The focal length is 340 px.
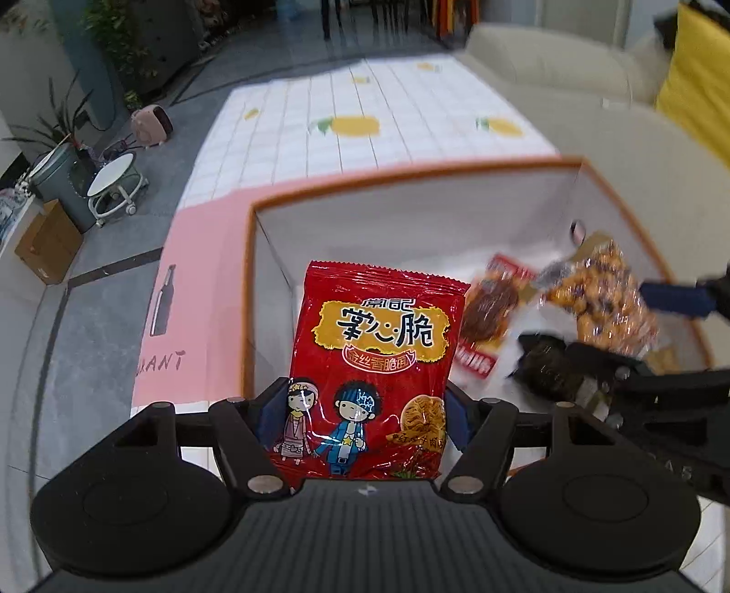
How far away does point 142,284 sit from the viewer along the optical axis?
91.8 centimetres

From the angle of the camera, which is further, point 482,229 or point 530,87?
point 530,87

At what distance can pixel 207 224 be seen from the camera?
40.8 centimetres

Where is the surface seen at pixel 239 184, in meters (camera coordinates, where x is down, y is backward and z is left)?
(-0.175, -0.447, 0.185)

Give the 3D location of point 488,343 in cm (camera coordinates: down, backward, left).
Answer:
(3.2, -27.9, -10.4)

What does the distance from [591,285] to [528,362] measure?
111mm

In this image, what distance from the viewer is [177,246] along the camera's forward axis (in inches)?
15.57

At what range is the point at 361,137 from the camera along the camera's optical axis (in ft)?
1.578

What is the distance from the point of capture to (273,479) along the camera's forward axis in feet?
0.202

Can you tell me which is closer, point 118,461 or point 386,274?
point 118,461

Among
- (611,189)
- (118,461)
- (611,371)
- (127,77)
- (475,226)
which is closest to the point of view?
(118,461)

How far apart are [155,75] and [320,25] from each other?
191.6 centimetres

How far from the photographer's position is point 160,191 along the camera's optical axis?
119.4 centimetres

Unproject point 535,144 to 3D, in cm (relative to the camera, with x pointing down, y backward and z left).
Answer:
(-25.4, -44.7, -26.5)

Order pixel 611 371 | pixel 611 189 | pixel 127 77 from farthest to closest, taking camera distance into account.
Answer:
pixel 127 77
pixel 611 189
pixel 611 371

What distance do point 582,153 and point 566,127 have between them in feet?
0.289

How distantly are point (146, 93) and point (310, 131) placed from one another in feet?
8.665

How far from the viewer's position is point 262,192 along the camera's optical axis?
0.427 meters

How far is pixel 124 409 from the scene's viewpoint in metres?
0.700

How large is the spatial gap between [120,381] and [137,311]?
0.226m

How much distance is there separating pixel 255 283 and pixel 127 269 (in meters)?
1.064

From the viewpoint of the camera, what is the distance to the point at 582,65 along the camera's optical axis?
60.4 centimetres

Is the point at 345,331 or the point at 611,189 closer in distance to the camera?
the point at 345,331
